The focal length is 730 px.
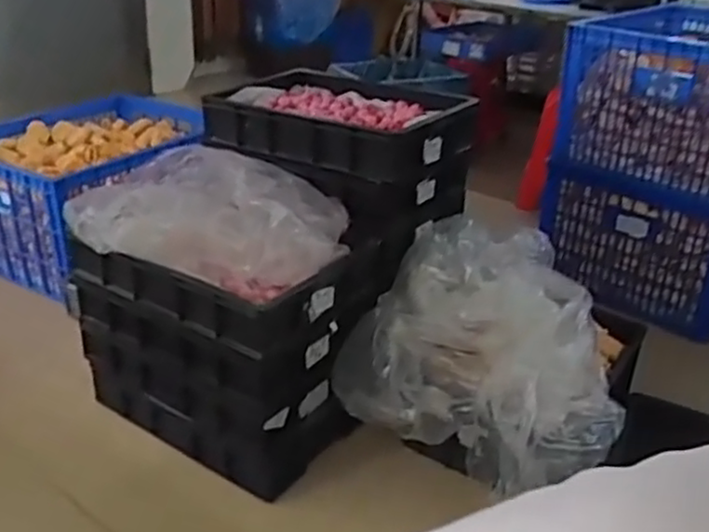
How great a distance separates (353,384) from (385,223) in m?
0.395

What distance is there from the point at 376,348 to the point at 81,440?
2.187ft

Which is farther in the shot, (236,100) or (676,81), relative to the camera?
(676,81)

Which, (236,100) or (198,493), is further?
(236,100)

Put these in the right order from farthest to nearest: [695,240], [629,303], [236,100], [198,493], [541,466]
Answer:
[629,303] → [695,240] → [236,100] → [198,493] → [541,466]

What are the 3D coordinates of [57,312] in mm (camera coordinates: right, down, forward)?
(-860, 133, 2098)

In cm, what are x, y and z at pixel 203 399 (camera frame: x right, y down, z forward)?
(-31.2, 27.6, 149.7)

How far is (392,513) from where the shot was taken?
1569 mm

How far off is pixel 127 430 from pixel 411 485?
64.6 cm

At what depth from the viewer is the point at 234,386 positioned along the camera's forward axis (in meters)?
1.455

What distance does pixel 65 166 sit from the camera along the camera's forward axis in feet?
7.544

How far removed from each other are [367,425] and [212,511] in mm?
378

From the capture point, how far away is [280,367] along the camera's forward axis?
1461 millimetres

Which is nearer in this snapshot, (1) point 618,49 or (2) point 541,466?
(2) point 541,466

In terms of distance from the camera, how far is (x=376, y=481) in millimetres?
1595

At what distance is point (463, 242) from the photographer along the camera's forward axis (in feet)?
5.725

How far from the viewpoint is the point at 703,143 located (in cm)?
207.2

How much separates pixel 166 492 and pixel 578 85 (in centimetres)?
169.6

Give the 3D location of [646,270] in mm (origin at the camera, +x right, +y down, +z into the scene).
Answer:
(915, 13, 2273)

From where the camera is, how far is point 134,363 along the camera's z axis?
5.349 ft

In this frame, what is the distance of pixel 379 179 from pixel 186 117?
1294mm

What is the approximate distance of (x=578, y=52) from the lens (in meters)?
2.229

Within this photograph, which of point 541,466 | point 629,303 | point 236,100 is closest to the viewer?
point 541,466
